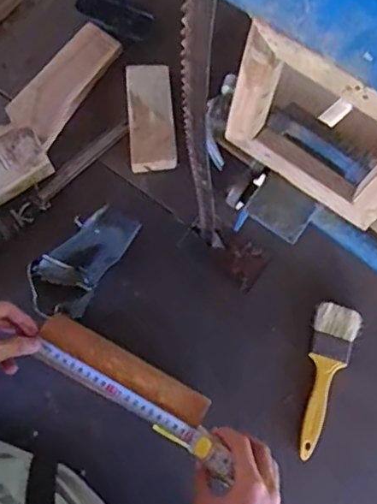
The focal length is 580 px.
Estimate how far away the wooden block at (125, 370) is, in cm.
64.1
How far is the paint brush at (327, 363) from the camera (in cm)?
68.7
